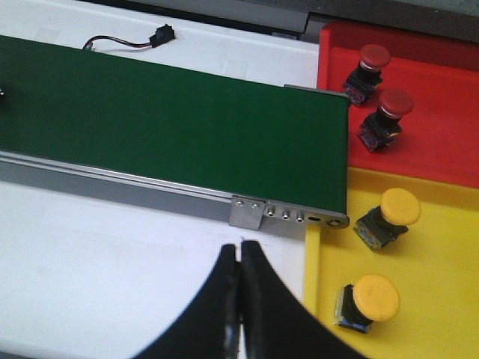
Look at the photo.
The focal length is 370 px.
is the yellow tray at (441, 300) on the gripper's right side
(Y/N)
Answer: Y
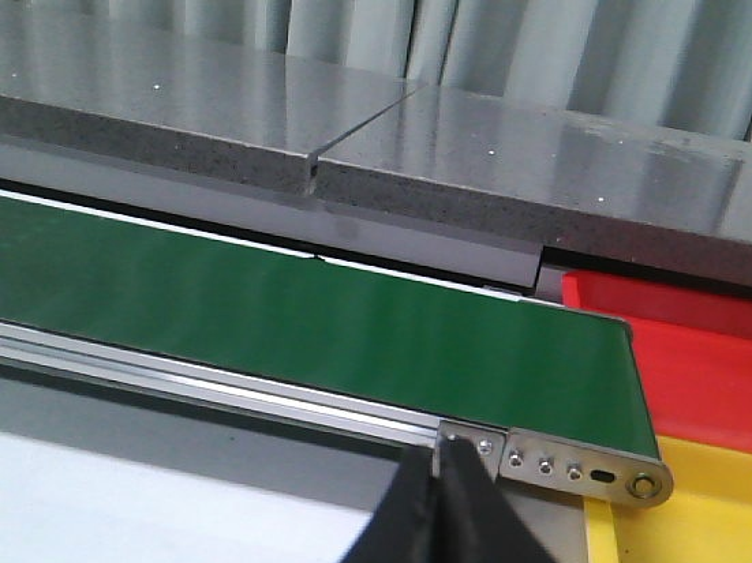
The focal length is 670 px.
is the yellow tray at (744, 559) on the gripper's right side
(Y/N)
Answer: Y
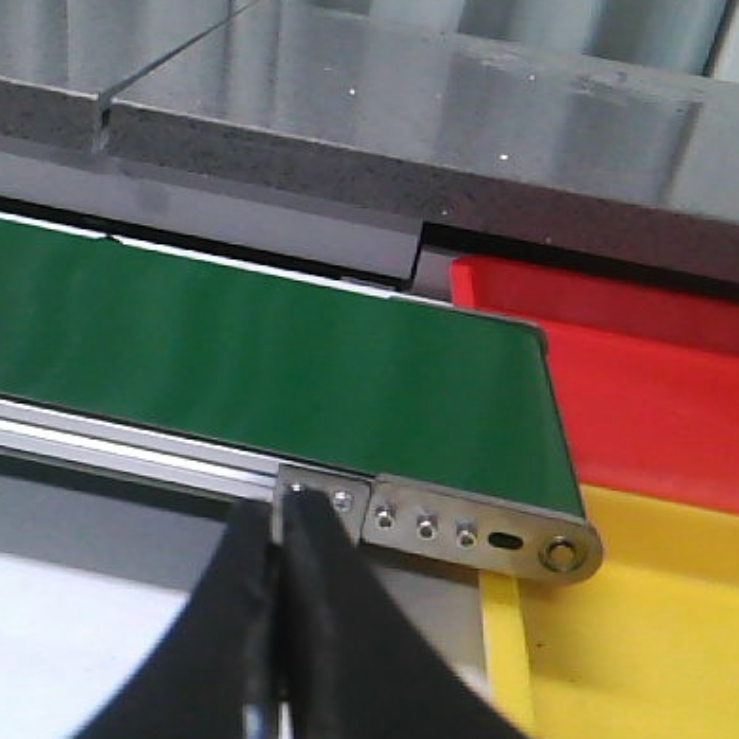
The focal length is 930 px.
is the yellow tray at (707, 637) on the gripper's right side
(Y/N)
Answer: Y
